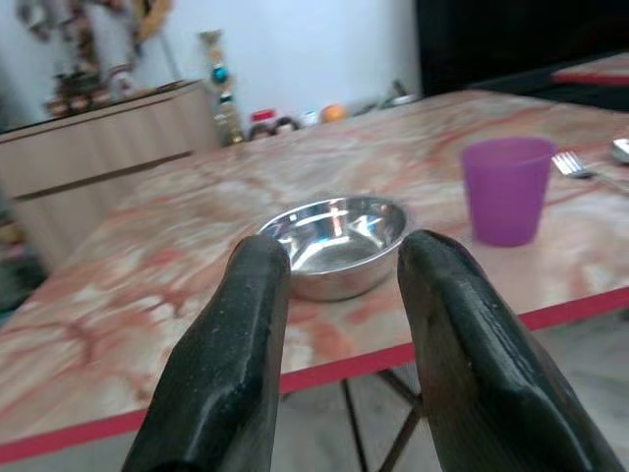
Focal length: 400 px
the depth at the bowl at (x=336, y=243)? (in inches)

Approximately 15.1 inches

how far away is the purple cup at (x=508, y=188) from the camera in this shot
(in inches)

Approximately 12.6 inches

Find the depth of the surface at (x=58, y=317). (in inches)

Approximately 16.2 inches

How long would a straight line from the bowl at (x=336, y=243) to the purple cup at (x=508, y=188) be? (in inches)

Approximately 6.2 inches

